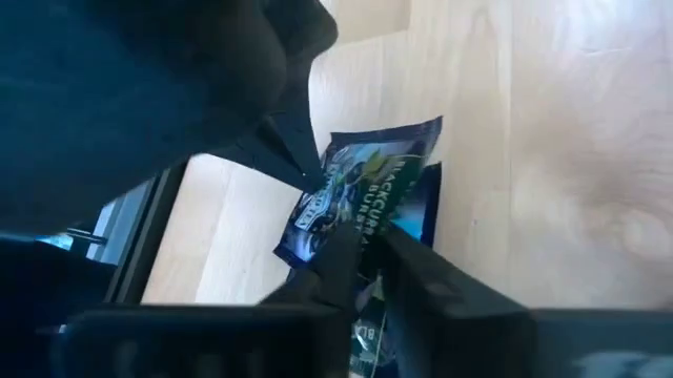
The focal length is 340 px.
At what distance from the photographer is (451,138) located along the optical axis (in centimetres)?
13.4

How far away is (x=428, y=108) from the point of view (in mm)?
143

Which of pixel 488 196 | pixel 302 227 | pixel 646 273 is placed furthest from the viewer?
pixel 302 227

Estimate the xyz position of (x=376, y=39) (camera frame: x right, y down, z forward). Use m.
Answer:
(0.020, -0.076, 0.172)

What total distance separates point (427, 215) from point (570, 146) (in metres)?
0.052

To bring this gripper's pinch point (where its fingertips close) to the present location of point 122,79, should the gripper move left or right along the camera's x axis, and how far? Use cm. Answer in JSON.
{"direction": "left", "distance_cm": 3.6}

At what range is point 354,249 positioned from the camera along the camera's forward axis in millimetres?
86

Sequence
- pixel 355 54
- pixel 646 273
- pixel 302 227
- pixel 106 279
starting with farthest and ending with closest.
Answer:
pixel 106 279 > pixel 355 54 > pixel 302 227 > pixel 646 273

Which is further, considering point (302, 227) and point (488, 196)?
point (302, 227)

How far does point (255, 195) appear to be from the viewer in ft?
0.579

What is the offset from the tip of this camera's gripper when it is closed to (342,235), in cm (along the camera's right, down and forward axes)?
(-0.9, -0.6, -1.5)

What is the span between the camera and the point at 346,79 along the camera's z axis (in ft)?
0.568

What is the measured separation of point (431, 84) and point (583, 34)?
0.181 ft

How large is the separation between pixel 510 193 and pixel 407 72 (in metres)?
0.072

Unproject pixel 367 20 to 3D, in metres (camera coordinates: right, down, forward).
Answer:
(0.016, -0.090, 0.180)

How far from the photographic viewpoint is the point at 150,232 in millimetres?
206

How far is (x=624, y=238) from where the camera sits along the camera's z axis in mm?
97

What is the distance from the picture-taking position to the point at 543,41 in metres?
0.129

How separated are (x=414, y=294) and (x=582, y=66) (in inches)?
4.16

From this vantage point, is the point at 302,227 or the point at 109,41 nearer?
the point at 109,41

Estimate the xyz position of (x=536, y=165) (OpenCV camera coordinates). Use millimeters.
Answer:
(67, -8, 115)

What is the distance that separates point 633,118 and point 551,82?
0.091 feet

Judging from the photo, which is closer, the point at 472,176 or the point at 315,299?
the point at 315,299

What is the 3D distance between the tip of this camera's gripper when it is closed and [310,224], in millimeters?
35

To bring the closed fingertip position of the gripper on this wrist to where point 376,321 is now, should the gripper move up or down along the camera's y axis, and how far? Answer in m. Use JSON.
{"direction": "down", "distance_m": 0.022}

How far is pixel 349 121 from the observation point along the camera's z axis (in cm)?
16.3

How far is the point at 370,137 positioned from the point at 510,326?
0.105 metres
